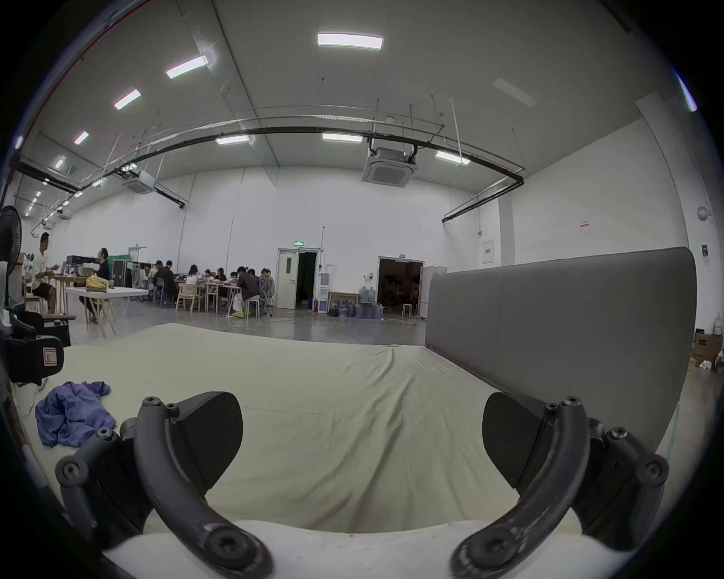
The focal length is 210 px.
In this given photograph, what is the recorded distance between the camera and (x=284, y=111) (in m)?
3.994

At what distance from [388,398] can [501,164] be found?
24.860ft

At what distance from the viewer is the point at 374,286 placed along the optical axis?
7.278 m

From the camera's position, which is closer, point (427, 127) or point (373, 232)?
point (427, 127)

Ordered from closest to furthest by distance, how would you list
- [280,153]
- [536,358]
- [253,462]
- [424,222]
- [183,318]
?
[253,462] < [536,358] < [183,318] < [280,153] < [424,222]

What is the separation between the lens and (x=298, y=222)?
23.064 ft

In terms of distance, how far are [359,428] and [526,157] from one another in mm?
7813

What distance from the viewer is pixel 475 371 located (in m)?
0.856

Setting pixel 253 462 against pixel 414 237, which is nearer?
pixel 253 462

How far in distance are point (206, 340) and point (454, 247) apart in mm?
8239

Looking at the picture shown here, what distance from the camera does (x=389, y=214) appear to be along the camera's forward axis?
740.5 cm

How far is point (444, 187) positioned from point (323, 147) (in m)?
4.928

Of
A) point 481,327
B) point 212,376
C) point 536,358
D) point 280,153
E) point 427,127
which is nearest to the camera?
point 536,358

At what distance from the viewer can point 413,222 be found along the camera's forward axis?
295.52 inches

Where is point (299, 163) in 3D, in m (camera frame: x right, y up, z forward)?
(-2.261, 4.635, 6.763)

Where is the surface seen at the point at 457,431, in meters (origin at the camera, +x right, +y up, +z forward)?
(0.260, -0.383, 0.461)

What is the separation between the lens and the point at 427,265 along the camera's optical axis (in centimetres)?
754.4

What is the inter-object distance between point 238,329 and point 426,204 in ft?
24.381

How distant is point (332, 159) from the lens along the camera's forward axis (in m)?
6.612

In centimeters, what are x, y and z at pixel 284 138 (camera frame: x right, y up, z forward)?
(-240.8, 470.0, 532.9)

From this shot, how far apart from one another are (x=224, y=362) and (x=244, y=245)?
23.568ft

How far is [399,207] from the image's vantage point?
7.445 metres

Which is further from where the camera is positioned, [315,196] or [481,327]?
[315,196]
